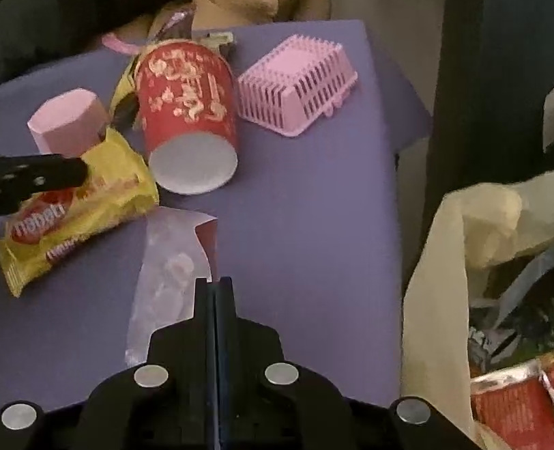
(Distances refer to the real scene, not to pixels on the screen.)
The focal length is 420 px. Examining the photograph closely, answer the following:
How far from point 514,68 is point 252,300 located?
32.9cm

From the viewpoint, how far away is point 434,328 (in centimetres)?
16.6

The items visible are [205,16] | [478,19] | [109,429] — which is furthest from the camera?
[205,16]

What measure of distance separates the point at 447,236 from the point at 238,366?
143mm

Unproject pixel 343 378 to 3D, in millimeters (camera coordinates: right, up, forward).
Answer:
(29, -64, 167)

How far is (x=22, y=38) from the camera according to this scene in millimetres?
427

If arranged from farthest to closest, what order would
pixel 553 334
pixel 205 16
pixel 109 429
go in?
1. pixel 205 16
2. pixel 553 334
3. pixel 109 429

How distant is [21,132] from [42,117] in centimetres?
8.2

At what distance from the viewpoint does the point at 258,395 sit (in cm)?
7.8

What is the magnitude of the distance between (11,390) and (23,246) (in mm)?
91

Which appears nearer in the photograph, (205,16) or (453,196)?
(453,196)

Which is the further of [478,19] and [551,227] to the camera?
[478,19]

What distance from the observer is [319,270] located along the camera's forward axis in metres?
0.206

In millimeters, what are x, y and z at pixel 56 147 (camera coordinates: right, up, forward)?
(-166, 58, 286)

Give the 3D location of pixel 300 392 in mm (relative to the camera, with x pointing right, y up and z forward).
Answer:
(5, -31, 75)

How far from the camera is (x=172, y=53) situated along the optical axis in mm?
243

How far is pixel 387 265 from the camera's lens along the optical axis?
0.202 m

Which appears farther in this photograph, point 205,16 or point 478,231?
point 205,16

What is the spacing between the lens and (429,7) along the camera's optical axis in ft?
5.620

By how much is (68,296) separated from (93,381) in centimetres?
5.8

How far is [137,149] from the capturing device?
0.298 metres

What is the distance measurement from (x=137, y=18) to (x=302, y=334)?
1.957ft

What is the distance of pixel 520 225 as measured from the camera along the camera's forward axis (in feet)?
0.706
